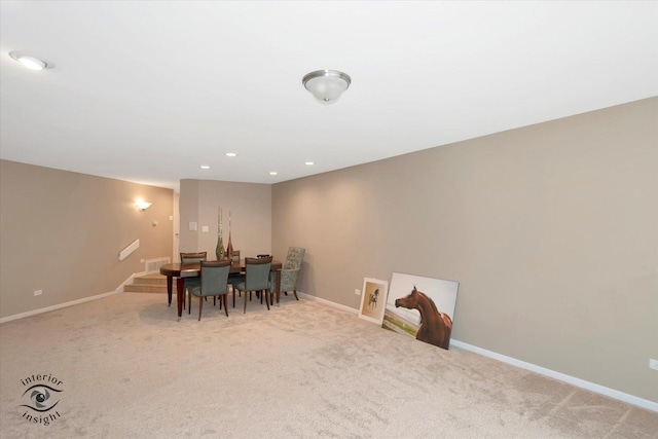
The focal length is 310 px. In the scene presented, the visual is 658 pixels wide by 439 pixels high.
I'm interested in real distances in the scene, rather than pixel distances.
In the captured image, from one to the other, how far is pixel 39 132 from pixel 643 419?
6.22 m

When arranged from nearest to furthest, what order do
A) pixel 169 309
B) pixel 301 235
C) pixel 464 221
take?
pixel 464 221 < pixel 169 309 < pixel 301 235

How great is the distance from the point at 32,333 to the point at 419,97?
18.7 feet

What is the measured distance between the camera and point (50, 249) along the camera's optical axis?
5441mm

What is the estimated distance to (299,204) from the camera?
669 cm

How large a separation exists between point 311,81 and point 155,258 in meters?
7.49

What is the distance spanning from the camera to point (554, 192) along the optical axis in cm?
314

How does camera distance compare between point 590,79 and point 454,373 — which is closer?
point 590,79

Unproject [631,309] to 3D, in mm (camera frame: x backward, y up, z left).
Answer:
(-2688, -774, -2590)

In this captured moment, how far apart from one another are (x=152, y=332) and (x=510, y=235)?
15.6 feet

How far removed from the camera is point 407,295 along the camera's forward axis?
4.40 m

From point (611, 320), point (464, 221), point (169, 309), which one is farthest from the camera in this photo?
point (169, 309)

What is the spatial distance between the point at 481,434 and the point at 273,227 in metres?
5.93

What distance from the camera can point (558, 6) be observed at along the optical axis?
59.7 inches

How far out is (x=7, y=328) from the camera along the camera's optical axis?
4488 millimetres

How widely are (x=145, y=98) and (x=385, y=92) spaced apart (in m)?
1.92

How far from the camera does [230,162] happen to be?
5133mm

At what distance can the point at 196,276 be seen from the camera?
500 centimetres

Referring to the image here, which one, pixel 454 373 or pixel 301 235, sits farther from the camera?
pixel 301 235

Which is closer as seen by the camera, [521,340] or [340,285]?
[521,340]

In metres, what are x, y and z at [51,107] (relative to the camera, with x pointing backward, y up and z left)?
(-2.73, 0.97, 2.40)

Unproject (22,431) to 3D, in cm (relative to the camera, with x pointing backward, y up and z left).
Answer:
(-228, -154, 223)

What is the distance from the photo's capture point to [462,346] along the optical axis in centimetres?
382
